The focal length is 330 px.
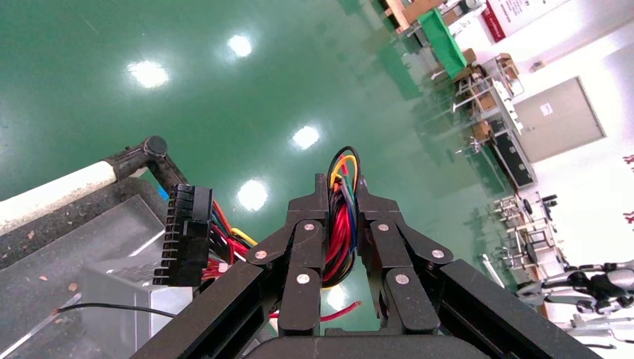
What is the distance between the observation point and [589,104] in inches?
251.10

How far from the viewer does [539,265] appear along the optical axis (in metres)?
5.30

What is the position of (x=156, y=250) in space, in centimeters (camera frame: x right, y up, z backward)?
(-23.0, -9.6, -45.8)

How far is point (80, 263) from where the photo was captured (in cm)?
38.6

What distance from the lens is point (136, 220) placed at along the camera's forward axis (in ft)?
1.48

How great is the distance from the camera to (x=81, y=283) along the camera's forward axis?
15.00 inches

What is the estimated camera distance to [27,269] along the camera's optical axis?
35.0 centimetres

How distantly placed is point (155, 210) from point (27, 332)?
0.630 feet

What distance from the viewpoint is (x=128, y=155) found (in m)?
0.40

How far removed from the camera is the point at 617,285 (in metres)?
3.33

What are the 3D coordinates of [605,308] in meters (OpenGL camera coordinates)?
(3.084, -1.351, -3.475)

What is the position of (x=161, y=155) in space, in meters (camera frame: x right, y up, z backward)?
(-0.209, 0.037, -0.429)

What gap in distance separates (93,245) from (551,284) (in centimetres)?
494.6

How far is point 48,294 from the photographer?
0.36 metres
